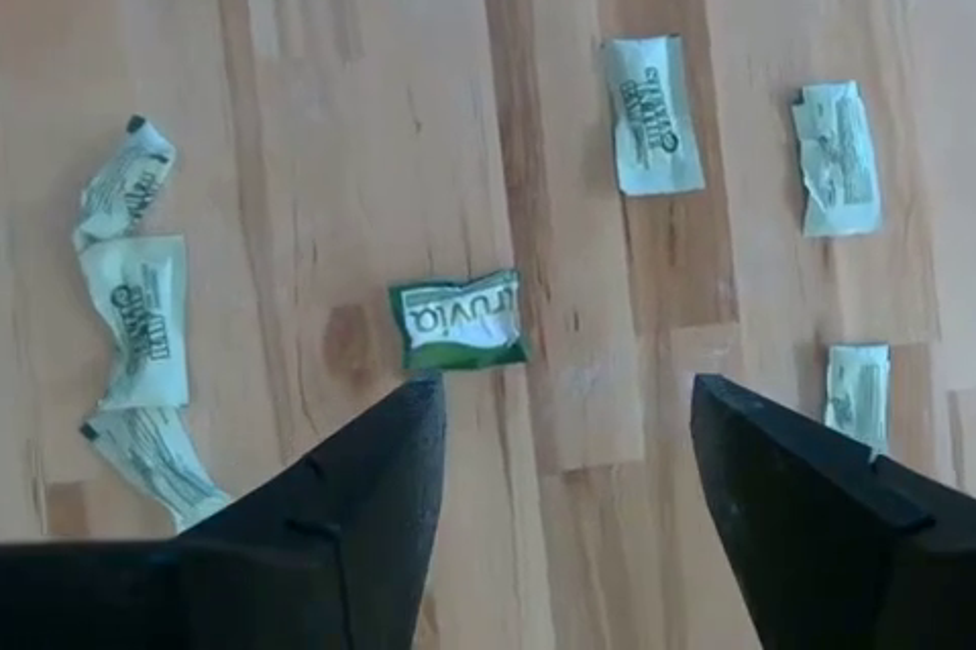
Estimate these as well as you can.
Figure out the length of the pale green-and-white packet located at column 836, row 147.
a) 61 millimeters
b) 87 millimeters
a) 61 millimeters
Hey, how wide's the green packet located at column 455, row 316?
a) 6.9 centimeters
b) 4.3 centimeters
b) 4.3 centimeters
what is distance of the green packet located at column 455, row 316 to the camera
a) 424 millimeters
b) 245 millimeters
b) 245 millimeters
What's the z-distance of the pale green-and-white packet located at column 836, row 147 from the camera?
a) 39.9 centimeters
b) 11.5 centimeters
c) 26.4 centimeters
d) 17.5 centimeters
c) 26.4 centimeters
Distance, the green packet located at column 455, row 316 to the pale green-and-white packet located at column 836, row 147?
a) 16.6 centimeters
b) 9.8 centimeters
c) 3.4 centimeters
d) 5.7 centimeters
a) 16.6 centimeters
